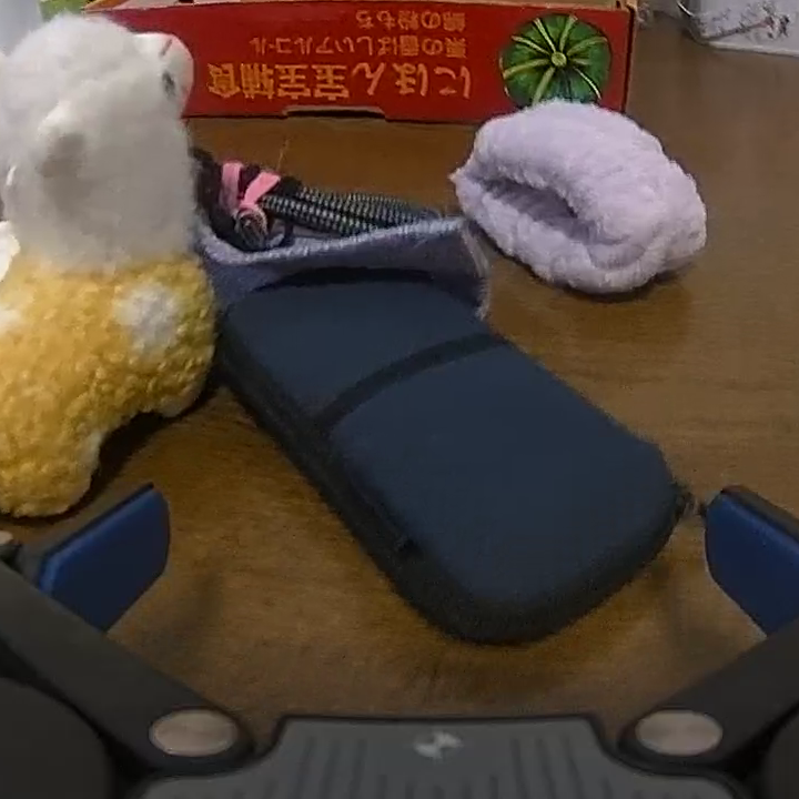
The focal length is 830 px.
Prompt: In a left-to-right scan of the image, is the fluffy toy alpaca met after or before the midpoint?
Response: before

Prompt: Which way should the fluffy lilac cloth at (x=570, y=190) slide to get farther from the centre of the photo, left or right?
Response: right

